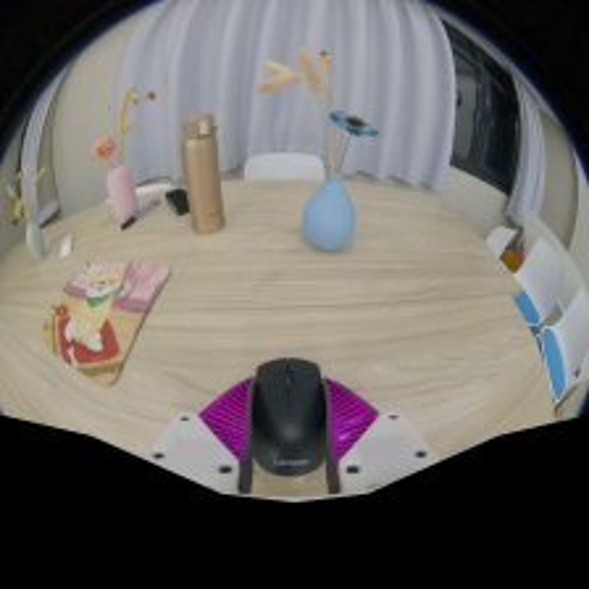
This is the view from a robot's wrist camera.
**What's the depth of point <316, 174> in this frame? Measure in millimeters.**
935

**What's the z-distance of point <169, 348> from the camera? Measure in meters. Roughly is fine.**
0.22

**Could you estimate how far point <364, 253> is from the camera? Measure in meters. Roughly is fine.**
0.38

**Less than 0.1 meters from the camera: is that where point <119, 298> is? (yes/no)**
no

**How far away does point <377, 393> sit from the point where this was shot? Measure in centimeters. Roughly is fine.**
21

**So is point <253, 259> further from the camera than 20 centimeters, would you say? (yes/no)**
yes

